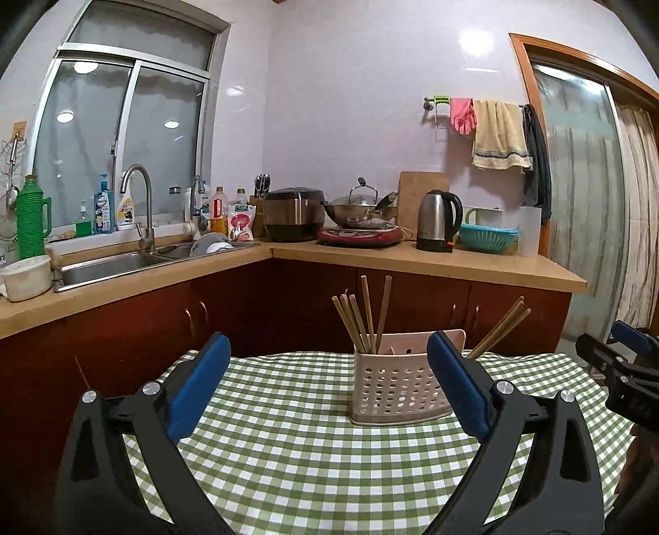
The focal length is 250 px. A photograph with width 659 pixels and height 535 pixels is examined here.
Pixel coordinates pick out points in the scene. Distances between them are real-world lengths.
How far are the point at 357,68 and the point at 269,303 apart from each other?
1426 millimetres

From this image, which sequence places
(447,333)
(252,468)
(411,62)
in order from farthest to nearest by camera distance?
(411,62)
(447,333)
(252,468)

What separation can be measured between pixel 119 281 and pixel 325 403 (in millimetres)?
546

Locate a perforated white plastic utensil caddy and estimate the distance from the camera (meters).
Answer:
[396, 391], 0.334 meters

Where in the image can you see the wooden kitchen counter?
[453, 264]

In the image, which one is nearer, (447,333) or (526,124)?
(447,333)

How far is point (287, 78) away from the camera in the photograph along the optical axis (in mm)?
1418

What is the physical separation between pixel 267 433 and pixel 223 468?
9.9 centimetres

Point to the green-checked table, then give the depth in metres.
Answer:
[309,453], 0.296 metres

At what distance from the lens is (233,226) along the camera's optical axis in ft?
3.807

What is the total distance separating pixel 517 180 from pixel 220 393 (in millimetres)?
1417

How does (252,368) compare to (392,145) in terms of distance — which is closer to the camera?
(252,368)

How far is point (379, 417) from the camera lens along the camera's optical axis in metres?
0.349

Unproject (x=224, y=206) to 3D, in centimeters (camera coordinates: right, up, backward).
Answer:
(-52.9, 29.9, -117.8)

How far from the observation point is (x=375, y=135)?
125.1 cm

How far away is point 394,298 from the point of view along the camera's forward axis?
0.787m

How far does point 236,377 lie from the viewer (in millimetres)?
468

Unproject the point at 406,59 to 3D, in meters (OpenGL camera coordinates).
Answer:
(0.438, 1.182, -1.051)

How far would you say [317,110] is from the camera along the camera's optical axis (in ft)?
4.496

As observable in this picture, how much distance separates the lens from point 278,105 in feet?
4.898
